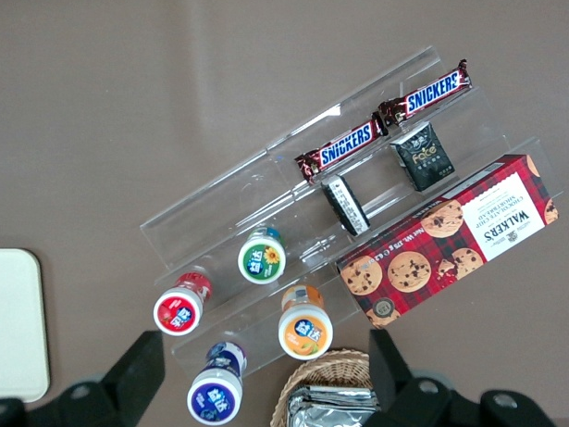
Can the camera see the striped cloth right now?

No.

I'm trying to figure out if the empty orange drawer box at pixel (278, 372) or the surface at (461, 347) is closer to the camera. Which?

I can't see the empty orange drawer box here.

What's the distance to the surface at (309, 21) from the camera position in millimetres?

~537 mm.

How far does the cookie box at pixel (454, 238) lie from the point of view of this shot in millimetres?

~396 mm.

